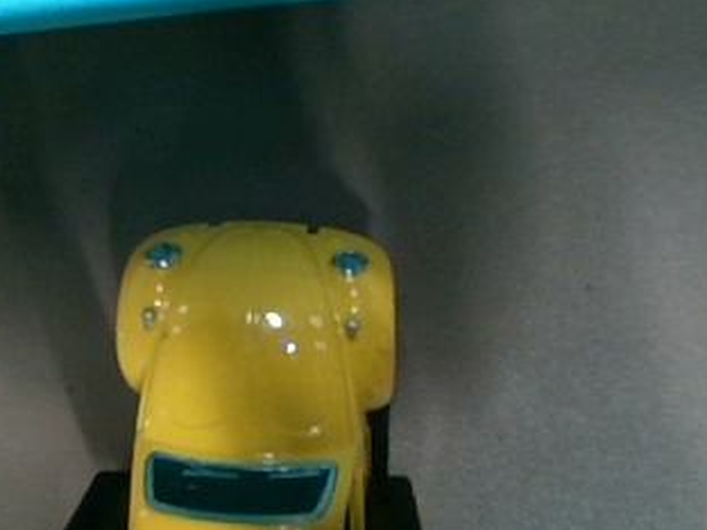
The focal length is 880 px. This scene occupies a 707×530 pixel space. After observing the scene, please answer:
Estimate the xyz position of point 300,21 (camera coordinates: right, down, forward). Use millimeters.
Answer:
(-10, -44, 156)

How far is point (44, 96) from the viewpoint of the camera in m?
0.159

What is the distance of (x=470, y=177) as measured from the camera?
161 millimetres

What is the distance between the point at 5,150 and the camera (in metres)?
0.162

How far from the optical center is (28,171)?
6.39 inches

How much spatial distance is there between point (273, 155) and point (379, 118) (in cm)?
2.1

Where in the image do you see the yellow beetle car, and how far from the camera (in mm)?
(248,499), 136 mm

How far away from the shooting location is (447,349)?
0.550 feet

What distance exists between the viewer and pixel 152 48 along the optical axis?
157mm

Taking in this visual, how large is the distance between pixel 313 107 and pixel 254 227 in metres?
0.026

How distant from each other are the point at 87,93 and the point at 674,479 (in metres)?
0.132

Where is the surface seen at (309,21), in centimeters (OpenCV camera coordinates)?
(-0.8, -4.4, 15.5)

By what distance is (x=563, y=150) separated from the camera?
0.159m

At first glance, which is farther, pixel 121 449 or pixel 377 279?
pixel 121 449

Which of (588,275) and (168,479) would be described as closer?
(168,479)

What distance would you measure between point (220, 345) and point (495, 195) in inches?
2.25

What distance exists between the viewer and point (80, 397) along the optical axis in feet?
0.562
